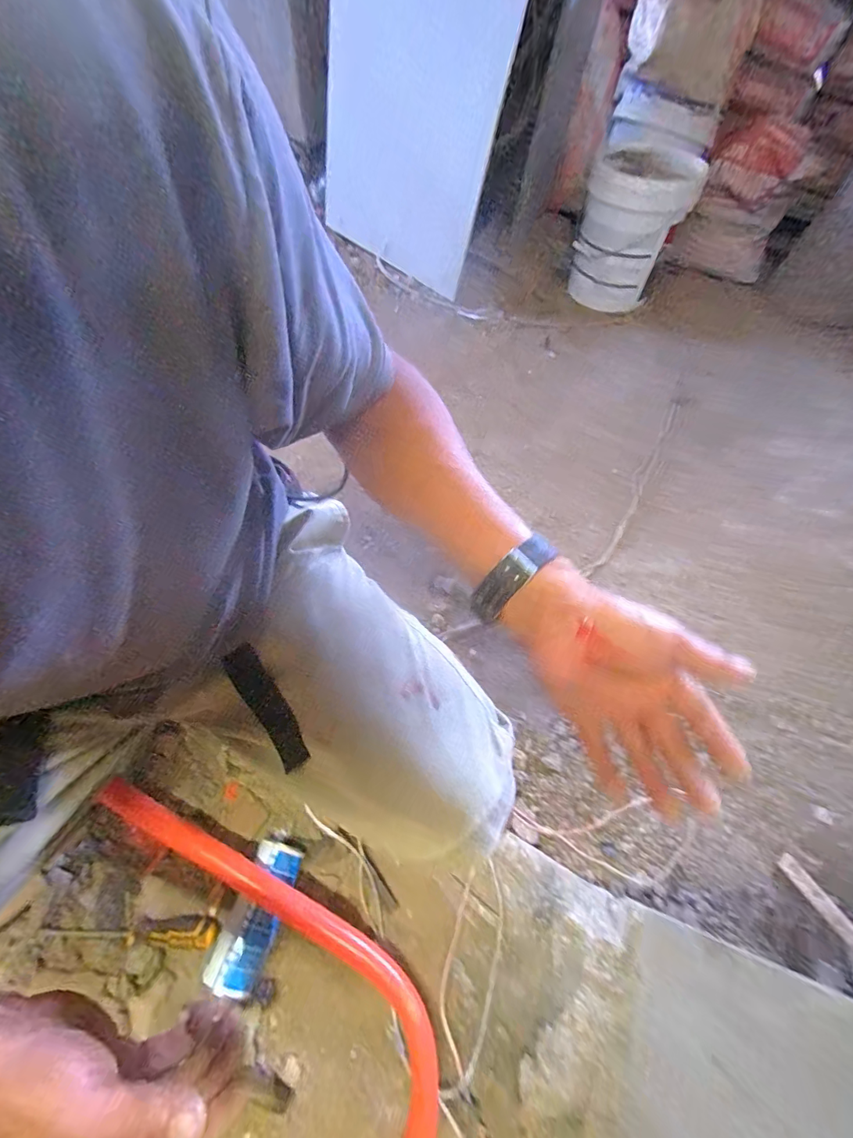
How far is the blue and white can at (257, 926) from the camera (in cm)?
58.0
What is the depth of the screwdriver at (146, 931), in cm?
56.8
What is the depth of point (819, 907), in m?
0.65
